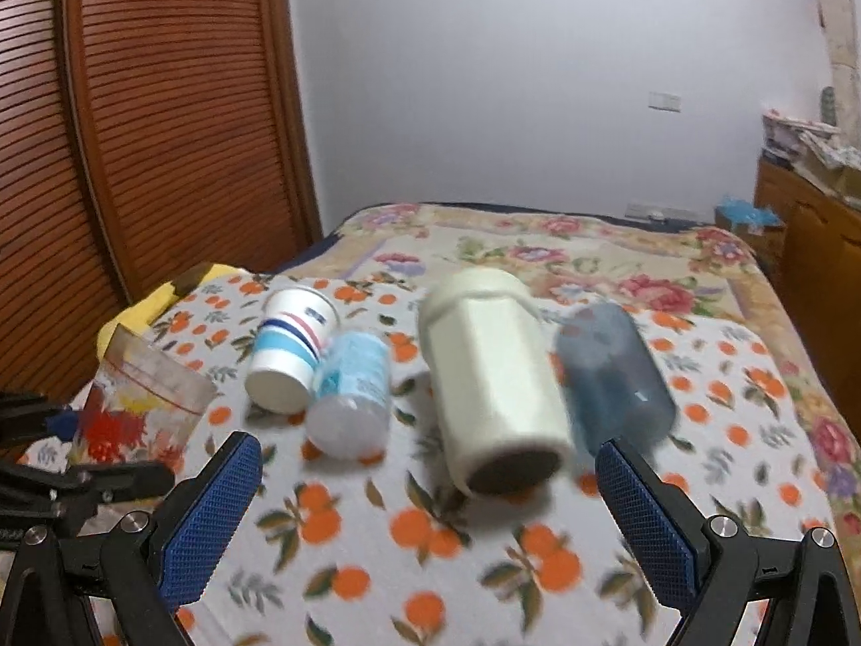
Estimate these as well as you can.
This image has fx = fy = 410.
[INFO] the cream tumbler @ 500,408 width, estimated (cm): 7.0
